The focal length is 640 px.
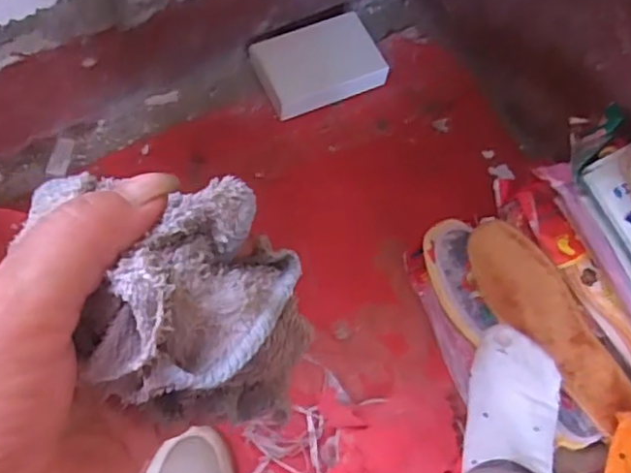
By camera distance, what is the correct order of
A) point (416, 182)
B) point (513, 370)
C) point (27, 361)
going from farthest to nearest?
1. point (416, 182)
2. point (513, 370)
3. point (27, 361)

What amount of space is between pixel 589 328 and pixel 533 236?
109mm

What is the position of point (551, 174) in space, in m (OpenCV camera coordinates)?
(0.239, -0.063, 0.658)

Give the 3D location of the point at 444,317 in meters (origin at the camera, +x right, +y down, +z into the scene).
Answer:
(0.137, 0.086, 0.687)

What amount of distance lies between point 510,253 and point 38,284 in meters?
0.59

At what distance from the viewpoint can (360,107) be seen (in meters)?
0.84

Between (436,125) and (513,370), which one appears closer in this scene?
(513,370)

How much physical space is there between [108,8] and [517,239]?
497 mm

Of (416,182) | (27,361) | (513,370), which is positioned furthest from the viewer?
(416,182)

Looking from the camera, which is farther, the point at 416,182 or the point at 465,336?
the point at 416,182

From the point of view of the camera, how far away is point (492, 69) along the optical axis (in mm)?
847

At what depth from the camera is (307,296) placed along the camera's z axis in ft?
2.44

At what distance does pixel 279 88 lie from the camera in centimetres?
82.0

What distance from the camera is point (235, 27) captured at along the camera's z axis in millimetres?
799

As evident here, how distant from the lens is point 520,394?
0.59m

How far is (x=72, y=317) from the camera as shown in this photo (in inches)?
6.05

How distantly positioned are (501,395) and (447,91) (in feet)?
1.43

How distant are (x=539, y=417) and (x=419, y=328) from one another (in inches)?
6.41

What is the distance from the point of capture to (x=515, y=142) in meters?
0.85

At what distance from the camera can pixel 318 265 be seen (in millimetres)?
762

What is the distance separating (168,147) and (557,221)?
0.47m

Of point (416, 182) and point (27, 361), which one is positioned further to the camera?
point (416, 182)

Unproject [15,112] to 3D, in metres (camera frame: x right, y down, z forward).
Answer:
(-0.343, -0.141, 0.709)
